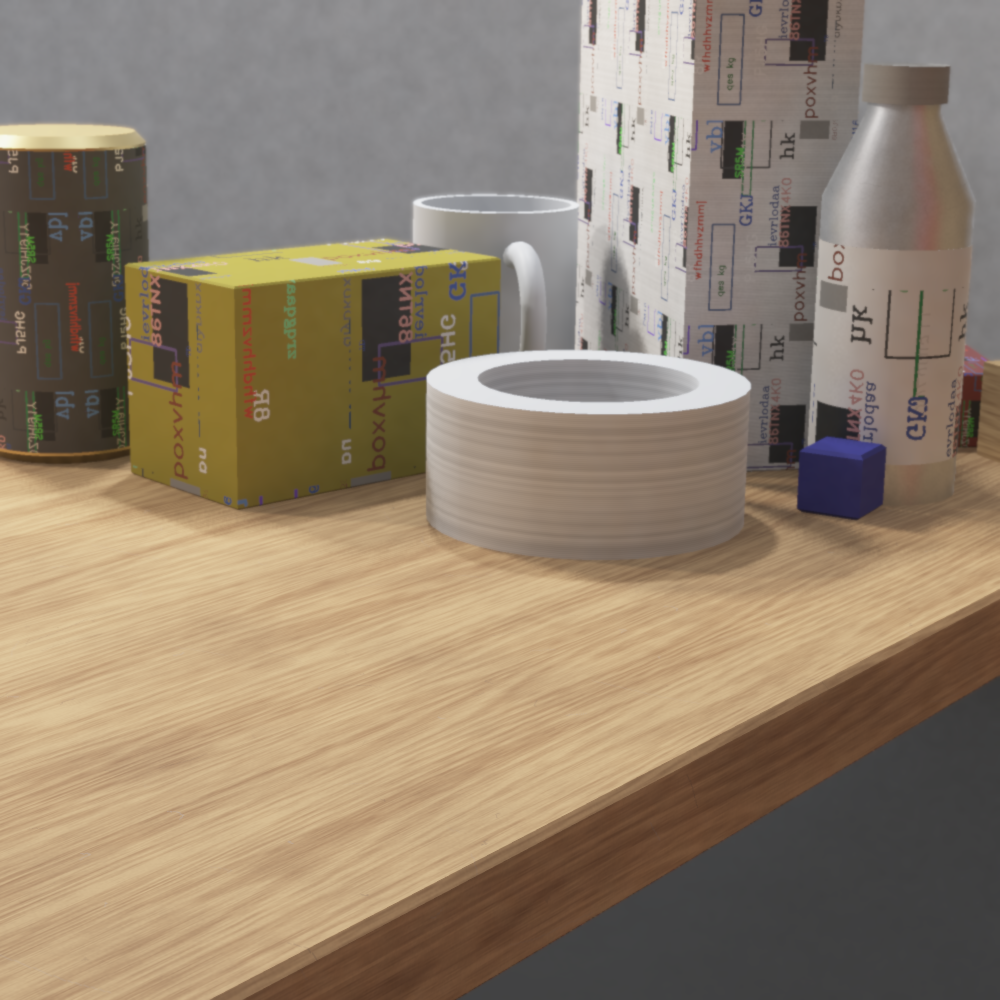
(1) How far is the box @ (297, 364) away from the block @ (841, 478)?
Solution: roughly 19.3 centimeters
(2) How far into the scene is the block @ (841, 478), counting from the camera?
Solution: roughly 70.2 centimeters
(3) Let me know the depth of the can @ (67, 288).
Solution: roughly 74.5 centimeters
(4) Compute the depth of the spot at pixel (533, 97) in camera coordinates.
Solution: roughly 438.4 centimeters
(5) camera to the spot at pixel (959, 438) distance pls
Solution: roughly 81.5 centimeters
